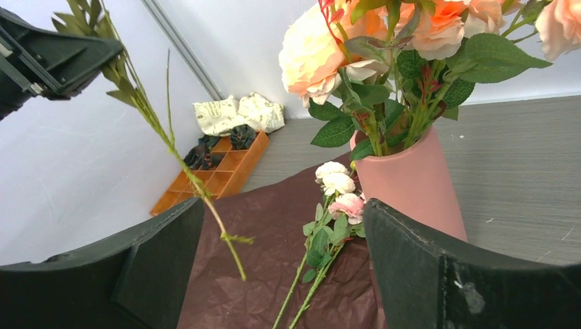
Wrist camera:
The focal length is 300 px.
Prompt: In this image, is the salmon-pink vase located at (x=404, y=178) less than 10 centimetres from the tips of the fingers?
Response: no

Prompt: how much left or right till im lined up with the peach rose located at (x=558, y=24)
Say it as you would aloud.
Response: right by thirteen centimetres

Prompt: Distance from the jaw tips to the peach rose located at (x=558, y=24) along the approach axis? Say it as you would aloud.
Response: six centimetres

